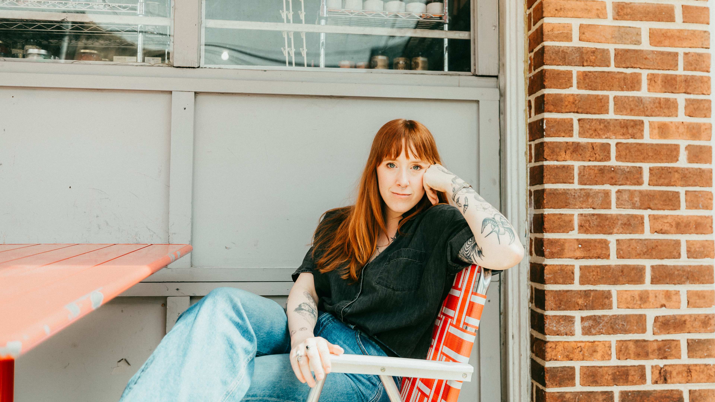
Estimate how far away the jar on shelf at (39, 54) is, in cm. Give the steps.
Endpoints: (24, 54), (51, 55)
Physical size ≈ 11.7 cm
Size in pixels = √((51 - 24)² + (55 - 54)²) = 27 px
Focal length ≈ 450 px
Distance from the camera = focal length · physical size / size in pixels = 450 · 11.7 / 27 = 195.0 cm
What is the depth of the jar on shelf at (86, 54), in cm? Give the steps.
Endpoints: (75, 55), (101, 55)
Physical size ≈ 11.4 cm
Size in pixels = 101 - 75 = 26 px
Distance from the camera = focal length · physical size / size in pixels = 450 · 11.4 / 26 = 197.3 cm
